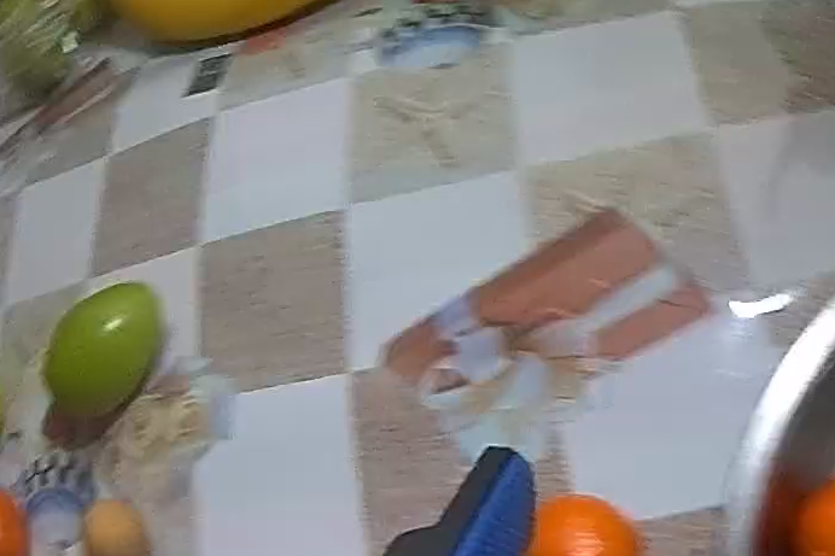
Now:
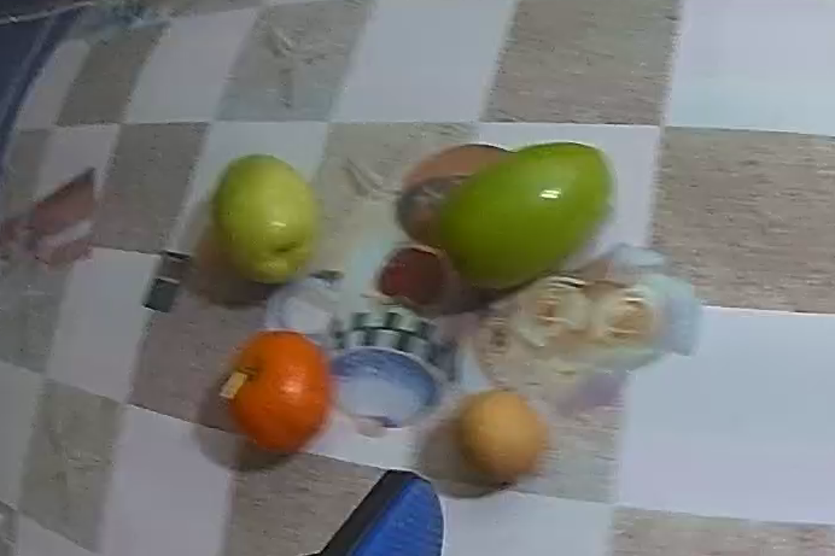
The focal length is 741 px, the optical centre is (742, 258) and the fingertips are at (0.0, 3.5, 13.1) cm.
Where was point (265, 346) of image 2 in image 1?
out of view
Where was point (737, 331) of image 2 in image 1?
[259, 409]
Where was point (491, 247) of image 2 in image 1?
[76, 384]
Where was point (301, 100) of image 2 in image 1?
out of view
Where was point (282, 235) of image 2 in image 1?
out of view
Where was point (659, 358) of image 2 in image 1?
[211, 447]
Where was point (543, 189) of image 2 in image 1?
[105, 325]
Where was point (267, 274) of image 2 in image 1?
out of view
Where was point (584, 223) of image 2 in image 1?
[151, 346]
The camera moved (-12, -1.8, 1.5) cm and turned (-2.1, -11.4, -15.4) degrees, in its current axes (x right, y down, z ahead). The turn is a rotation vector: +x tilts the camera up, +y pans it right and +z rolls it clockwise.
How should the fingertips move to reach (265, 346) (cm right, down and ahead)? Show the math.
Match in image 1: out of view, so can't triangulate
Depth ≈ 18.7 cm
Right of the camera ≈ -14.2 cm
Down from the camera ≈ 2.6 cm
From the fingertips = (right, down, depth) − fingertips = (-14.2, 2.6, 18.7) − (0.0, 3.5, 13.1) = (-14.2, -0.9, 5.6) cm
Between the fingers? no
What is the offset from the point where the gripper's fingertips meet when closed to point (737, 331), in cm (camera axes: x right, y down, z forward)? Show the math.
Match in image 1: (259, 409)
Lens distortion: too large to triangulate
Depth ≈ 21.5 cm
Right of the camera = (x − centre x) × depth ÷ focal length = (737 − 742) × 21.5 ÷ 741 = -0.1 cm
Down from the camera = (y − centre y) × depth ÷ focal length = (331 − 258) × 21.5 ÷ 741 = 2.1 cm
From the fingertips = (right, down, depth) − fingertips = (-0.1, 2.1, 21.5) − (0.0, 3.5, 13.1) = (-0.1, -1.4, 8.4) cm
Between the fingers? no
